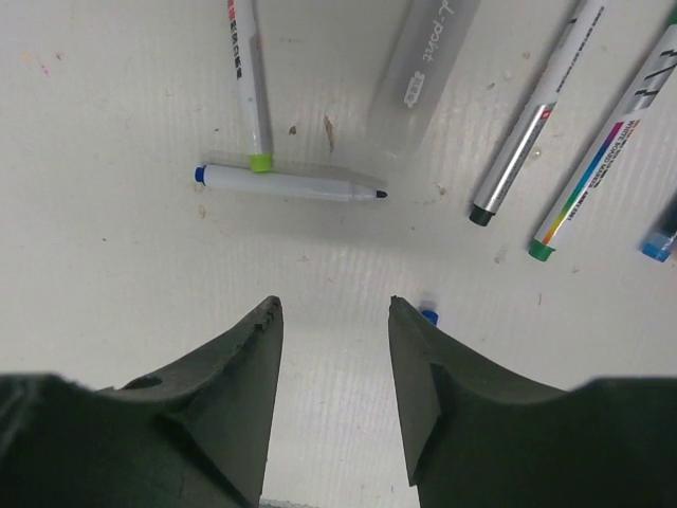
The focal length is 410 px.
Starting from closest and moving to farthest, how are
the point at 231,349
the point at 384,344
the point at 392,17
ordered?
1. the point at 231,349
2. the point at 392,17
3. the point at 384,344

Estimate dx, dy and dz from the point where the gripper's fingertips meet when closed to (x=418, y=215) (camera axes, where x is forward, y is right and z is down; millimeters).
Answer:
(42, 38, -37)

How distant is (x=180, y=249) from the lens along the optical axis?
0.690 ft

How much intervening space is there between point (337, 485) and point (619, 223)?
21.5 cm

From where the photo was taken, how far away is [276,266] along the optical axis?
208 mm

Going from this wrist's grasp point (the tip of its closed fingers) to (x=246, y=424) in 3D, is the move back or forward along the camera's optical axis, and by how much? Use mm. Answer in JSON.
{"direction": "back", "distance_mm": 59}

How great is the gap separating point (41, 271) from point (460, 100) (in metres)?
0.233

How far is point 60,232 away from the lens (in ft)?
0.703

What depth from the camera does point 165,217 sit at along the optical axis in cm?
20.5

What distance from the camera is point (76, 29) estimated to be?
0.585 ft

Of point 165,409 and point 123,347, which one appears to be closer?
point 165,409

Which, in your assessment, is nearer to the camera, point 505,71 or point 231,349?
point 231,349

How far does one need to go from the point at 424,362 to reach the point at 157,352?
194mm

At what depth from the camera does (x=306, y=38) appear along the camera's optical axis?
0.558 ft

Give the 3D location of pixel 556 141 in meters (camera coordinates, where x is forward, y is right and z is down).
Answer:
(0.174, 0.092, -0.049)

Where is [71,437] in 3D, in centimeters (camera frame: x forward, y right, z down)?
(3.7, -2.4, 1.6)

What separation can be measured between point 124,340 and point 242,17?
0.595ft

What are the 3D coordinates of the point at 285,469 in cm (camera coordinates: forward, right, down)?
(25.6, -3.4, 13.3)

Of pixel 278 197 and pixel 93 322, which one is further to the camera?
pixel 93 322

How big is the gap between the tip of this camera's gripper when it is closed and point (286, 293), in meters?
0.069

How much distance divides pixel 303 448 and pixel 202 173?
171mm

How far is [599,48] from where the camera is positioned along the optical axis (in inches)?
6.32

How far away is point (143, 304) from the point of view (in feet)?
0.737

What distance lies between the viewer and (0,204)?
0.697 ft

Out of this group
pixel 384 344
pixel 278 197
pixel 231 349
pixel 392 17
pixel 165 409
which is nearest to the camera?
pixel 165 409

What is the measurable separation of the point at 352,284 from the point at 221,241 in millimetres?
69

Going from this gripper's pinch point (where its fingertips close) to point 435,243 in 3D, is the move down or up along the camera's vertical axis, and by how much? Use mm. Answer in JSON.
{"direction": "up", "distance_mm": 24}
